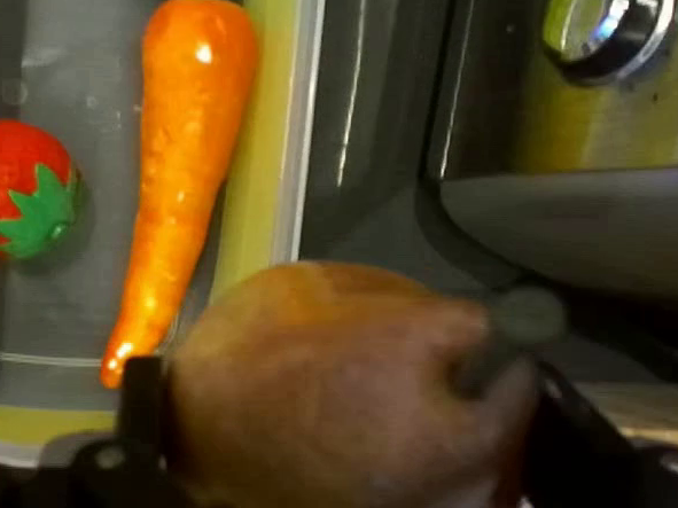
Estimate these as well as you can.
### How far does the point at (667, 268) lie from the point of view of this shot?
approximately 12.8 inches

### i need the depth for the carrot located at (188, 119)
approximately 11.0 inches

### Range to the brown fruit located at (340, 476)?
approximately 4.9 inches

